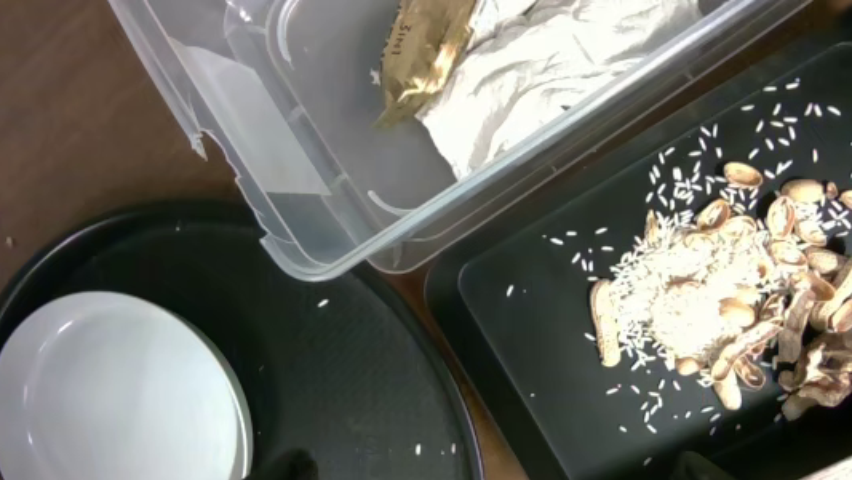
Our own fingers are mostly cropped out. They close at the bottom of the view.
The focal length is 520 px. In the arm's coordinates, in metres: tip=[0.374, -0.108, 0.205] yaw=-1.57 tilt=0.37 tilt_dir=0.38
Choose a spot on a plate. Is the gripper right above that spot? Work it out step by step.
Plate: at (119, 432)
Going straight down, the gripper lands at: (542, 317)
Offset right in the image ≈ -0.286 m
Offset up in the image ≈ -0.087 m
Image right, in the arm's axes = (cos(yaw), sin(yaw)) = (cos(-1.57), sin(-1.57)) = (0.001, -1.000)
Image up, in the arm's axes = (-sin(yaw), cos(yaw)) = (1.000, 0.001)
Move = offset right * image right + offset up * image up = -0.286 * (0.001, -1.000) + (-0.087) * (1.000, 0.001) = (-0.087, 0.286) m
Goal = tip + move = (0.374, -0.108) + (-0.087, 0.286) = (0.287, 0.178) m
Distance to move = sqrt((-0.087)^2 + 0.286^2) = 0.299 m
Lined up (within 0.02 m)? 0.299 >= 0.02, so no
